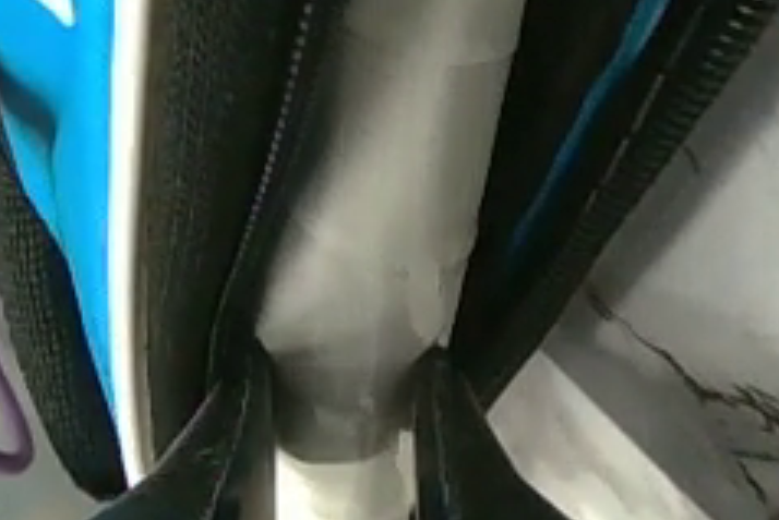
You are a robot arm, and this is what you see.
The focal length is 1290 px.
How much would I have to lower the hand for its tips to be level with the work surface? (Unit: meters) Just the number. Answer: 0.024
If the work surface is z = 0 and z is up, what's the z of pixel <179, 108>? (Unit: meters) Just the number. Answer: 0.042
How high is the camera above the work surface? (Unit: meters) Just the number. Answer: 0.083
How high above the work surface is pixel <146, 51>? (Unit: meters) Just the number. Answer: 0.044
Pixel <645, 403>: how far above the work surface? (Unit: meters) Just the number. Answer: 0.000
